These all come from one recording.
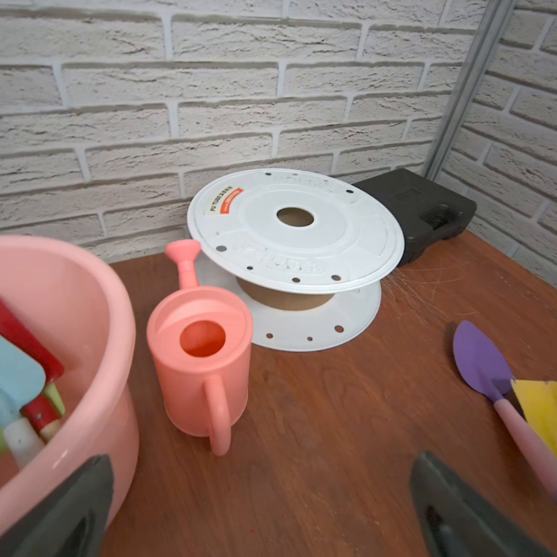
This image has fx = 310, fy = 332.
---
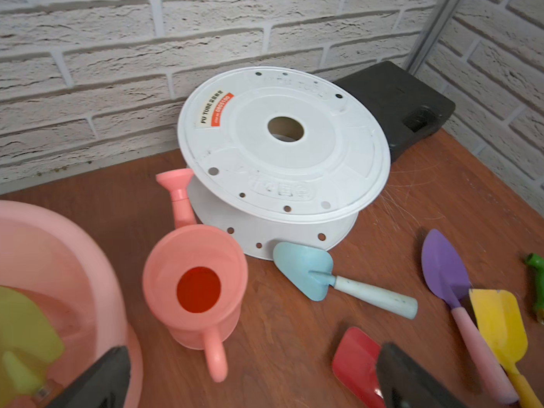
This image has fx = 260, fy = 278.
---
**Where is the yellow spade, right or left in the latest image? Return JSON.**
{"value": "left"}

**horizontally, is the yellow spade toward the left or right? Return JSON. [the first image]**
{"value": "right"}

